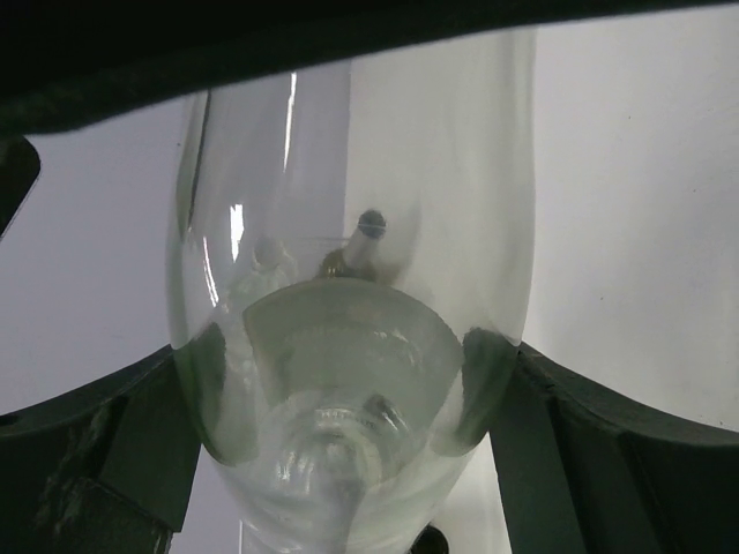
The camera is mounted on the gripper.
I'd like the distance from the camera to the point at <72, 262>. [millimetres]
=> 595
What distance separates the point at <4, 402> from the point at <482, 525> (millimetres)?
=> 582
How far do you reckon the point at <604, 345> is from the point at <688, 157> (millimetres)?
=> 91
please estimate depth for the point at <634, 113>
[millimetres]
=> 209
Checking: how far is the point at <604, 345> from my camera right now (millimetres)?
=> 219
